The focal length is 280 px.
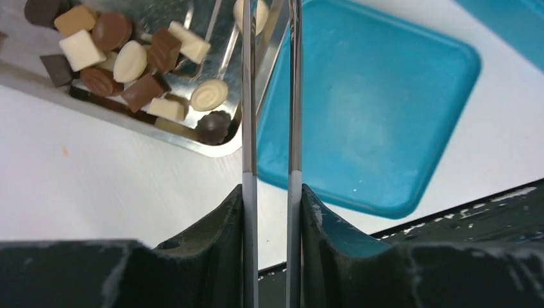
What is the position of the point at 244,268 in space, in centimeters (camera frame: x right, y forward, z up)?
(-1.3, 11.4, -4.7)

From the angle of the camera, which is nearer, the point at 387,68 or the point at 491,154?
the point at 387,68

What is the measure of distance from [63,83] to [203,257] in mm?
267

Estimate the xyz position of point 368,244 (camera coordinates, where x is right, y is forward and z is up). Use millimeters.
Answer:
(24, 72, -23)

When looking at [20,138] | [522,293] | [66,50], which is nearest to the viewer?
[522,293]

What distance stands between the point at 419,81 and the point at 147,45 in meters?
0.259

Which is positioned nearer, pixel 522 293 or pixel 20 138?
pixel 522 293

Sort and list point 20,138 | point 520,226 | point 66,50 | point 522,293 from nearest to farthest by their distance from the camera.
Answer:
point 522,293 < point 66,50 < point 20,138 < point 520,226

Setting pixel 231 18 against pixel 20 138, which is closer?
pixel 231 18

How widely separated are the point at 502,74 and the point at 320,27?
0.611 feet

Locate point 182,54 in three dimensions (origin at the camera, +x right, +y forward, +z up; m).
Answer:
(-0.088, 0.258, 0.094)

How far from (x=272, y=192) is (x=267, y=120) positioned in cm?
7.8

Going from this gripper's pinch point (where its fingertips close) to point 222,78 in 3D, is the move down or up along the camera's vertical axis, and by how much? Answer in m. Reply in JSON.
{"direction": "up", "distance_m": 0.092}

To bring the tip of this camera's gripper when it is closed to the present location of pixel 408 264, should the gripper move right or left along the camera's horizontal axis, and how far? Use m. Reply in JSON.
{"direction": "right", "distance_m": 0.018}

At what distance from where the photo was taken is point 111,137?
0.917 ft

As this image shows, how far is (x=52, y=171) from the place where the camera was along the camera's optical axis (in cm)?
28.8

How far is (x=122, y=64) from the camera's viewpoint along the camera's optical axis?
0.802ft

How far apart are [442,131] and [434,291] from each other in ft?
0.972

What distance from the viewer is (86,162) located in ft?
0.937

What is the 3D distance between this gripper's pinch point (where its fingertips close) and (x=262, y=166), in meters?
0.140

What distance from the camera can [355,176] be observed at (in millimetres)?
292

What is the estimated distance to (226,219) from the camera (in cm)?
9.3

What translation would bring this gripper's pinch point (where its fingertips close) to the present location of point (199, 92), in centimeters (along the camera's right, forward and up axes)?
(-6.9, 10.6, 7.7)

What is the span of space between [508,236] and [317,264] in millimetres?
355

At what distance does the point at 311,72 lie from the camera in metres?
0.264

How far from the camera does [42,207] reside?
11.75 inches

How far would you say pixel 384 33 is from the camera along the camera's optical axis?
25.6 centimetres
